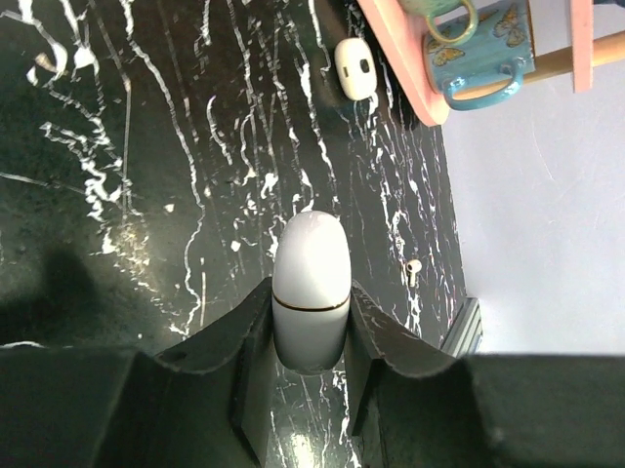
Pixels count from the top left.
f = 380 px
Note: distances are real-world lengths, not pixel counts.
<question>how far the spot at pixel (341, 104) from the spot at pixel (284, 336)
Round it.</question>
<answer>28 centimeters</answer>
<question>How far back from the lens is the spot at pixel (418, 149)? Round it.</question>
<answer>52 centimeters</answer>
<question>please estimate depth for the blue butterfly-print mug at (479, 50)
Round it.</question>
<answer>43 centimeters</answer>
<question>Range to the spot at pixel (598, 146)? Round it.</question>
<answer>58 centimeters</answer>
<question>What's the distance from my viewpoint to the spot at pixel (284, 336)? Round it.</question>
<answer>11 centimeters</answer>
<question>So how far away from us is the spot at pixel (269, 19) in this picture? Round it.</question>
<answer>27 centimeters</answer>
